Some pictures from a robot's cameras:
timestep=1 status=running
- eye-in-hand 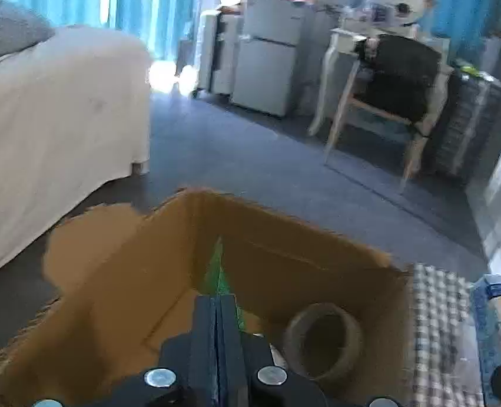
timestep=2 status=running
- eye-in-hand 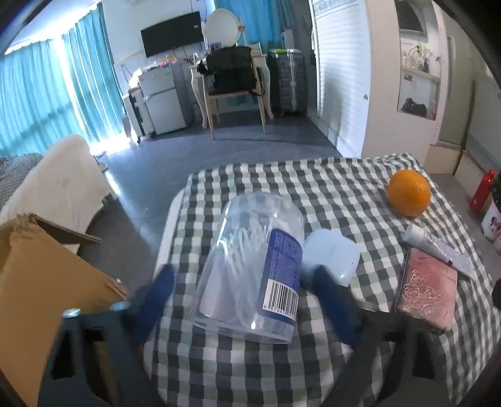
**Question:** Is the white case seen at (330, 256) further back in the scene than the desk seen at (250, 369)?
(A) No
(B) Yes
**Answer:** B

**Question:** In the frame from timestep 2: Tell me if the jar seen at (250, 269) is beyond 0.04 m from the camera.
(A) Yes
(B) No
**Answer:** A

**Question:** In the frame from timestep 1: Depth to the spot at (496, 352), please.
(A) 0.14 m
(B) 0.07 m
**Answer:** A

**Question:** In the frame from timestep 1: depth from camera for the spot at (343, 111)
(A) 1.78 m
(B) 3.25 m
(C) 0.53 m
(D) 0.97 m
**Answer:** A

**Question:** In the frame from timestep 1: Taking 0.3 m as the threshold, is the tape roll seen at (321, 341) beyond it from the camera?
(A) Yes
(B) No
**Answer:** A

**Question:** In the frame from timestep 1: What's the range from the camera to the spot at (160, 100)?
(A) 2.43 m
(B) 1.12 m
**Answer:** A

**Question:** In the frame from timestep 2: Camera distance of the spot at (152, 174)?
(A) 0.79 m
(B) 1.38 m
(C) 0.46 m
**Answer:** B

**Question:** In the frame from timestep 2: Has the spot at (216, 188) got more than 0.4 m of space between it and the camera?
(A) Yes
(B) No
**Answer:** B

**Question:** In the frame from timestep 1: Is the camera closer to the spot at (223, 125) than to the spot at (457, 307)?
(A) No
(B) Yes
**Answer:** A

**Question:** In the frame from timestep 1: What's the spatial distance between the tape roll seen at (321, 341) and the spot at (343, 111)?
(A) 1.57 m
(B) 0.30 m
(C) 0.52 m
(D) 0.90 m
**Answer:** A

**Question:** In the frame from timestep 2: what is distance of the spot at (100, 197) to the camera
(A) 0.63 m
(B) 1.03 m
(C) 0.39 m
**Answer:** B

